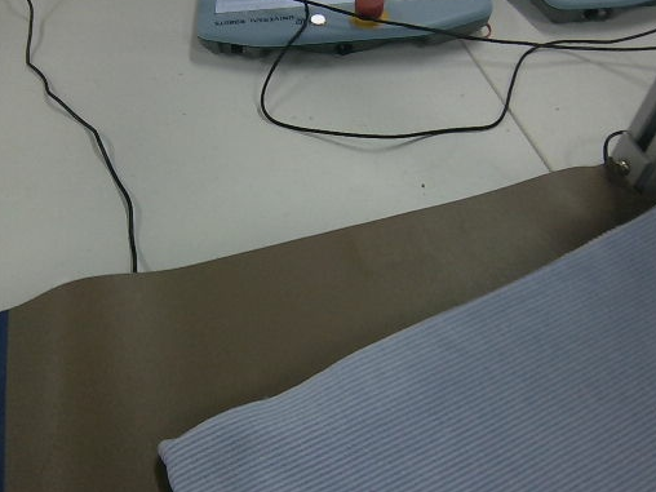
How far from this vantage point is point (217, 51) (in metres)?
0.623

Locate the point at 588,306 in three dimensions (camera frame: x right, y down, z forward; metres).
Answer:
(0.133, 0.031, 0.314)

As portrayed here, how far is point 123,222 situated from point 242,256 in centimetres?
19.5

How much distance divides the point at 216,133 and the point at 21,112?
199 millimetres

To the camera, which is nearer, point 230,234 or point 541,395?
point 541,395

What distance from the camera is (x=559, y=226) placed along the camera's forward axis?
0.350 meters

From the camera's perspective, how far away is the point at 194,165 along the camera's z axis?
1.732 feet

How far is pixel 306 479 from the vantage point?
262 millimetres

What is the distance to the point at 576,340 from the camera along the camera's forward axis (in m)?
0.306

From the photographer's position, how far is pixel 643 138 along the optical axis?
0.346 metres

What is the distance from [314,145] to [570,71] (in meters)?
0.262

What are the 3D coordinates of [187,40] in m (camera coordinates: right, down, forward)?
(-0.149, -0.219, 0.636)

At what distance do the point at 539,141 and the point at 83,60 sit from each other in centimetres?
46.1

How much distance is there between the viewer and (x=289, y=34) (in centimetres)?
58.8

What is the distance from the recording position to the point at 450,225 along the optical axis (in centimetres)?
35.1

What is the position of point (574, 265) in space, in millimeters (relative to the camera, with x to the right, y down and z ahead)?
(128, 10, 318)

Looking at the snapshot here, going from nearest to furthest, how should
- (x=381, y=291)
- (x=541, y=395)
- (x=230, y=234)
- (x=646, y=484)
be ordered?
(x=646, y=484), (x=541, y=395), (x=381, y=291), (x=230, y=234)

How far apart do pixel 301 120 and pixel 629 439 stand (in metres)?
0.384

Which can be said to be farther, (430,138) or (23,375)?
(430,138)

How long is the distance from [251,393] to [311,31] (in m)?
0.407

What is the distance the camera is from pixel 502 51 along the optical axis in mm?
612

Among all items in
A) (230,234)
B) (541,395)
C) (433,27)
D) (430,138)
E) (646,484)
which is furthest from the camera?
(433,27)

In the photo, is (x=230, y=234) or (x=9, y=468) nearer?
(x=9, y=468)
